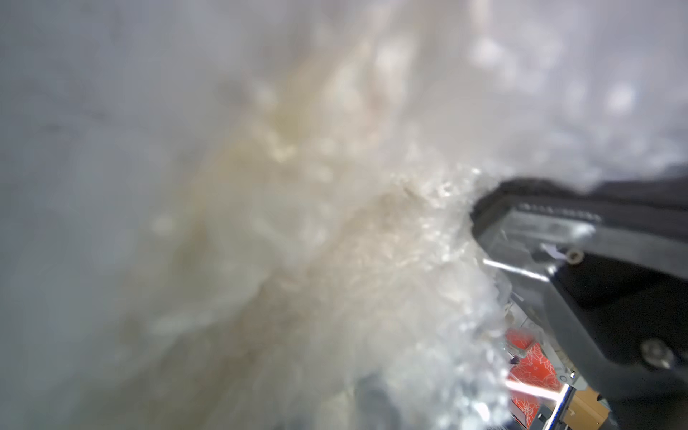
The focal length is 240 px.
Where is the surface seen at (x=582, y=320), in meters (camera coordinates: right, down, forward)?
(0.076, 0.032, 0.075)

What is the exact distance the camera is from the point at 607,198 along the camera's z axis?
65 millimetres

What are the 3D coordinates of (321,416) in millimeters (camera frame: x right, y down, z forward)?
(-5, 56, 70)

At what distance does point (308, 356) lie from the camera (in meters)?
0.076

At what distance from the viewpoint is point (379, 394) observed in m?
0.065

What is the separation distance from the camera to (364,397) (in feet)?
0.215

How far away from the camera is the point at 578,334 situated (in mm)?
78

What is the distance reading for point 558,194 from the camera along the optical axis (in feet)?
0.225

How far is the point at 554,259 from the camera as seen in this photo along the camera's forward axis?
0.070 metres

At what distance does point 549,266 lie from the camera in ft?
0.234

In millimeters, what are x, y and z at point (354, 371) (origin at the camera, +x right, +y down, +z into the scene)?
(4, 48, 77)

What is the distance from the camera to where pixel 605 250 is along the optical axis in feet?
0.212
